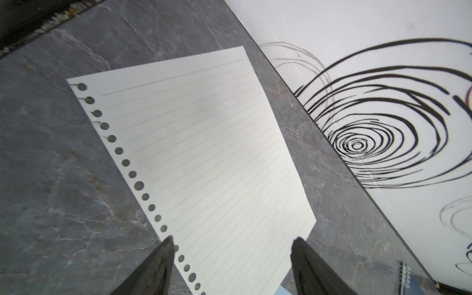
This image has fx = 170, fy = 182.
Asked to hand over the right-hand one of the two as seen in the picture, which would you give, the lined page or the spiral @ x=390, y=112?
The spiral.
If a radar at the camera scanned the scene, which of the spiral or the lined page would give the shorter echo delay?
The lined page.
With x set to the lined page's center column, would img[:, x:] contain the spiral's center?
Yes.
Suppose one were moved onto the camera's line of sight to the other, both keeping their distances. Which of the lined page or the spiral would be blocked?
The spiral.
